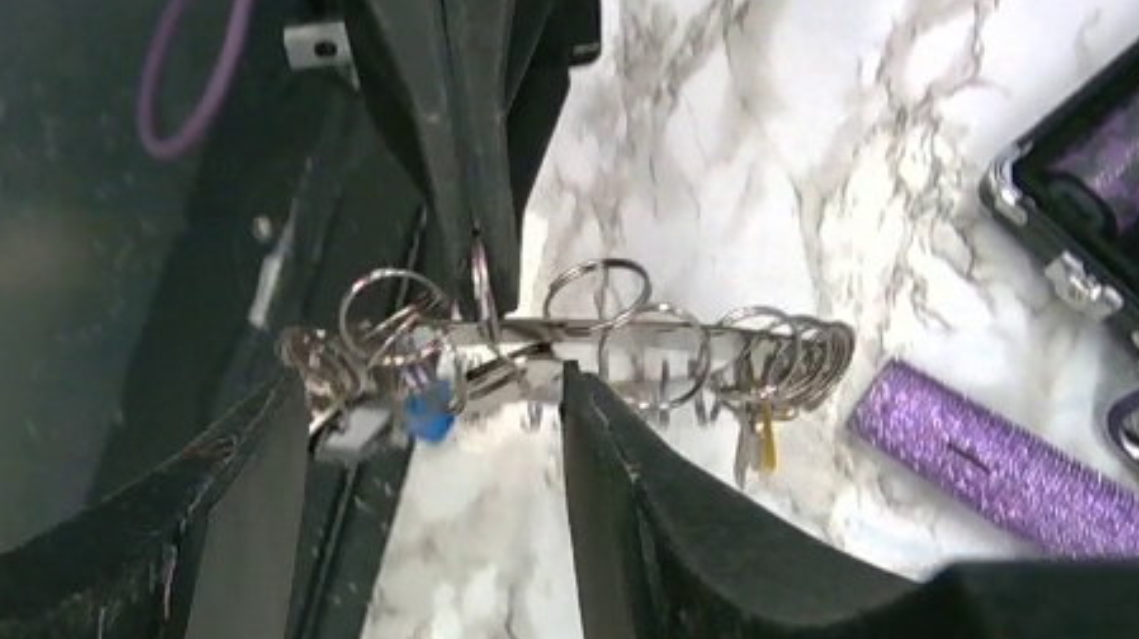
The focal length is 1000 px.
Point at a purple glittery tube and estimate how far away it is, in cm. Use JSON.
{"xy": [982, 460], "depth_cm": 37.6}
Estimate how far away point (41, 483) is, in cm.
49.5
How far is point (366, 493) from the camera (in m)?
0.467
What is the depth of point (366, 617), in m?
0.449
